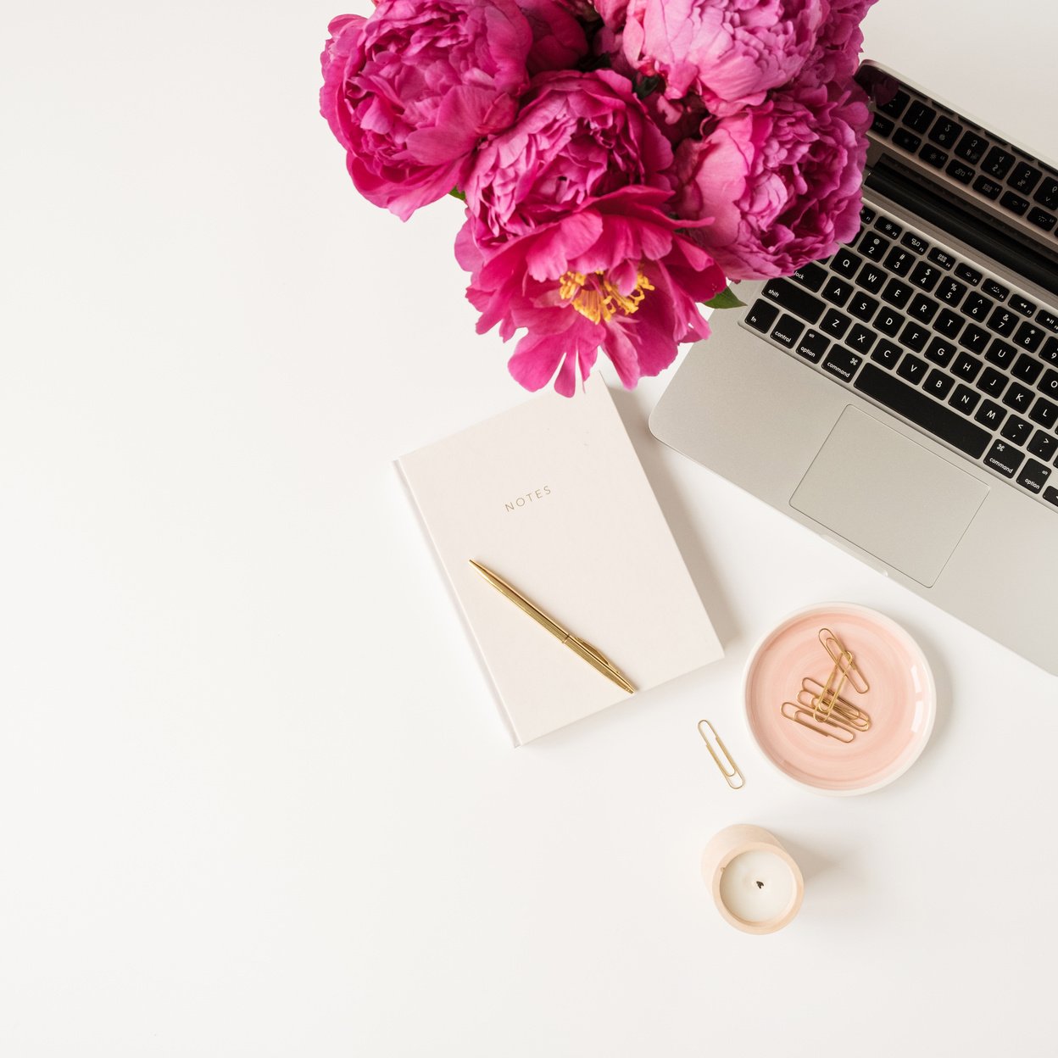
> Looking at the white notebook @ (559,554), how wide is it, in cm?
14.2 cm
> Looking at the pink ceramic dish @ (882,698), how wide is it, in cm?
12.3 cm
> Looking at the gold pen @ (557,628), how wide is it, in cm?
0.8 cm
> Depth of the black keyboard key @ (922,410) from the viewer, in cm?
90.8 cm
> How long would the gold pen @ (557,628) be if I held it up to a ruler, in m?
0.137 m
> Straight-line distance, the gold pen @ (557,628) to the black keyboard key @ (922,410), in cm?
27.0 cm
